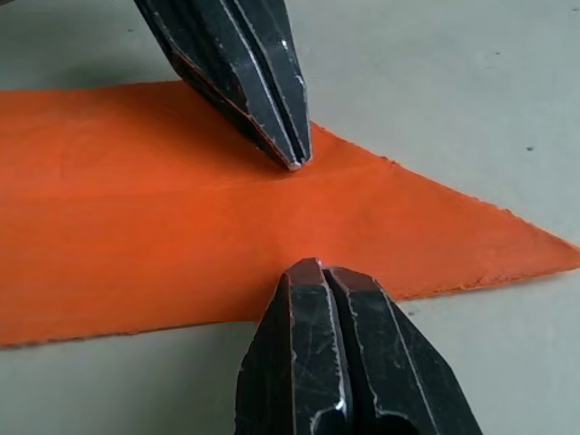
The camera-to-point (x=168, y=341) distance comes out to 3.9 in.
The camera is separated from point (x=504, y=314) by 4.1 in.
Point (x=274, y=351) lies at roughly 2.7 in from the camera.
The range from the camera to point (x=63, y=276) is 4.1 in.
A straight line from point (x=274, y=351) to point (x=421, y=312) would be 1.9 in long.
